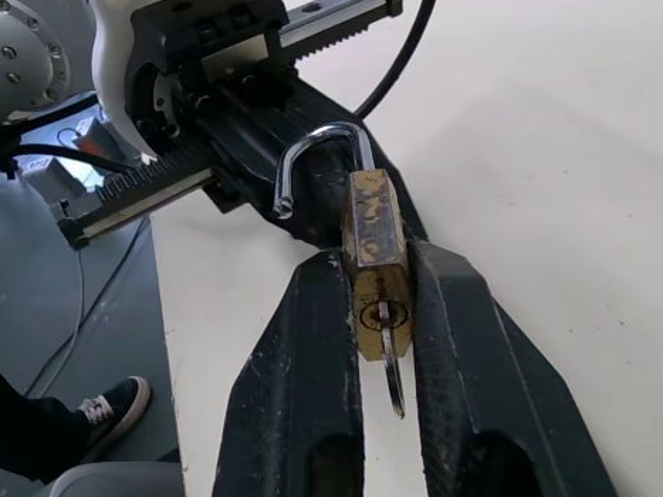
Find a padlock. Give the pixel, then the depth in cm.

<374, 257>, 9.0 centimeters

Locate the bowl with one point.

Not visible.

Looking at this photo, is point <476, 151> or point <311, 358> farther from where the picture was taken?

point <476, 151>

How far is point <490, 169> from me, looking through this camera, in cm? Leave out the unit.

25.2

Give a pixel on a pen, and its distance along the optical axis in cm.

No pen in view.

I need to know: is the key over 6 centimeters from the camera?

Yes.

